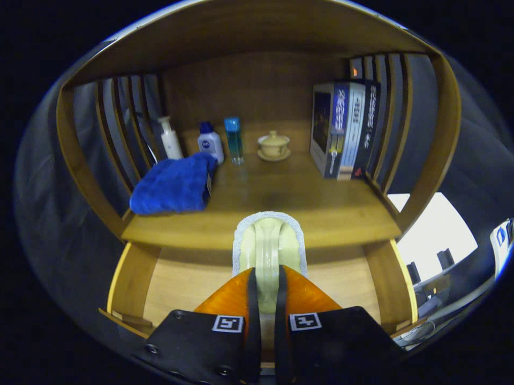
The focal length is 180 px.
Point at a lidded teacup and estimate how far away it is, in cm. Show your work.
Position in the image: (273, 144)
Endpoints: (258, 146), (288, 146)
Apparent span = 288 - 258 = 30 px
Actual span ≈ 7.8 cm
Depth = focal length * actual span / apparent span = 180 * 7.8 / 30 = 46.8 cm
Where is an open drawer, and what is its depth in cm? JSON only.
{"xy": [187, 283], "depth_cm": 30.7}
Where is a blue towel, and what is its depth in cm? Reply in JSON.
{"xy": [171, 186], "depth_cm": 30.2}
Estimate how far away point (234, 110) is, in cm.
43.6
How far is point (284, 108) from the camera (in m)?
0.429
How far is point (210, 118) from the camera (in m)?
0.452
